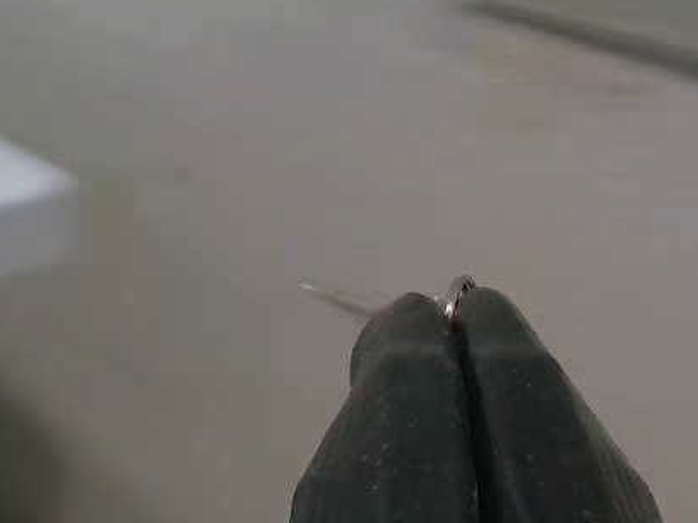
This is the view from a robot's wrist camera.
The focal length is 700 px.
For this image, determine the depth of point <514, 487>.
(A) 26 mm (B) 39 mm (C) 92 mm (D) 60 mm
D

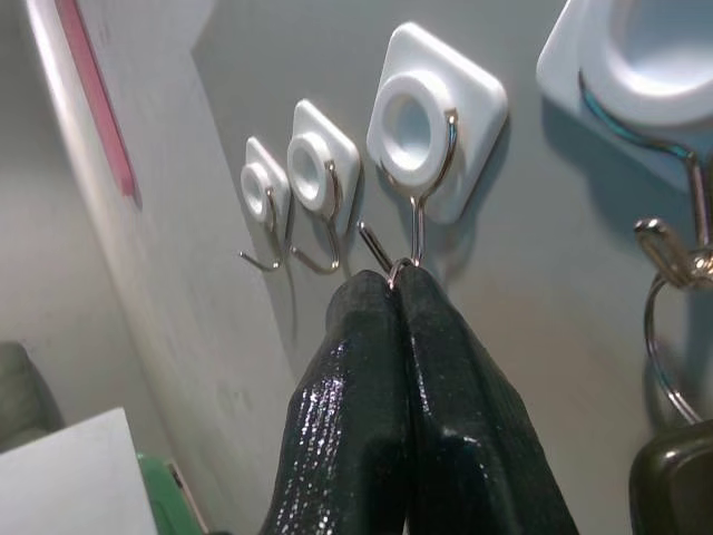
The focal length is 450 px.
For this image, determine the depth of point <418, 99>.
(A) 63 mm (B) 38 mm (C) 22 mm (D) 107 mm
D

